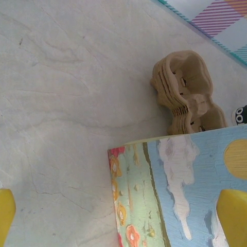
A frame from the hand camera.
Q: how far are the fingertips from the paper bag at x=194, y=190? Answer in centimetres. -> Close to 12.5 centimetres.
